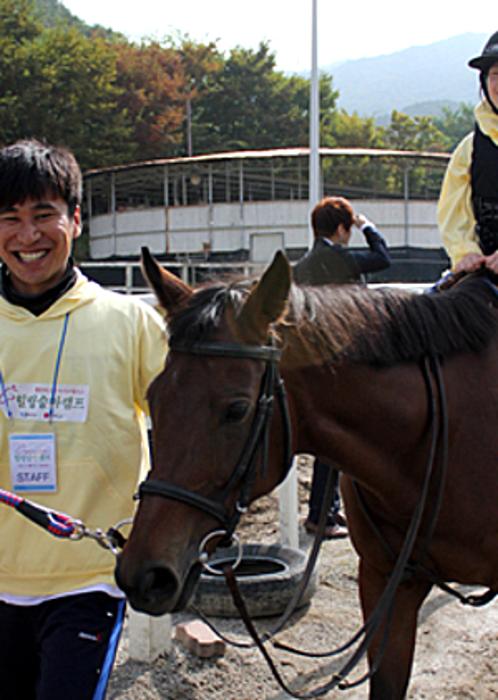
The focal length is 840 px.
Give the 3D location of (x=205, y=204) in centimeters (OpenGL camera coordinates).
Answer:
(-183, 599, -3564)

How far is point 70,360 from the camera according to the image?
2.39 m

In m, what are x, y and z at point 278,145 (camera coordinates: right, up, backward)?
(2.15, 15.13, -64.05)

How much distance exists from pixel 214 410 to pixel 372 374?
588mm

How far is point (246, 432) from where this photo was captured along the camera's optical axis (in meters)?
2.04

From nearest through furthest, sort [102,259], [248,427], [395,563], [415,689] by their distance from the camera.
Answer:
[248,427], [395,563], [415,689], [102,259]

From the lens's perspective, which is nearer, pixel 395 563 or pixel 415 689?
pixel 395 563

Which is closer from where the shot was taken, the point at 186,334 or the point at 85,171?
the point at 186,334

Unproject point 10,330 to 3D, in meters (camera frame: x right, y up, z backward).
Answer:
(-0.69, 0.05, -2.43)

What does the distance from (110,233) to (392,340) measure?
35.8m

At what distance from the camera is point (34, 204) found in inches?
95.4

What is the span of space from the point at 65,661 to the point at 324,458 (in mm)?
894

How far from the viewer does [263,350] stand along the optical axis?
207 centimetres

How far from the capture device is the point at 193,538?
1927mm

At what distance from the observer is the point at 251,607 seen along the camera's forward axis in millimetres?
4247

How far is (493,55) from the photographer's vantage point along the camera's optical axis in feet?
10.7

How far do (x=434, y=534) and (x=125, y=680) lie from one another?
1763 millimetres

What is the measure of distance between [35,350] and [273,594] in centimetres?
236

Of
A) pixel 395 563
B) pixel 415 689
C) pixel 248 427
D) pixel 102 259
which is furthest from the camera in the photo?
pixel 102 259

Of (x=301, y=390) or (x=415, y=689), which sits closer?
(x=301, y=390)

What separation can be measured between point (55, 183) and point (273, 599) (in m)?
2.61

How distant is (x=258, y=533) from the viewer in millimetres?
5696

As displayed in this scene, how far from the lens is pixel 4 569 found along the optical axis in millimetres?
2312
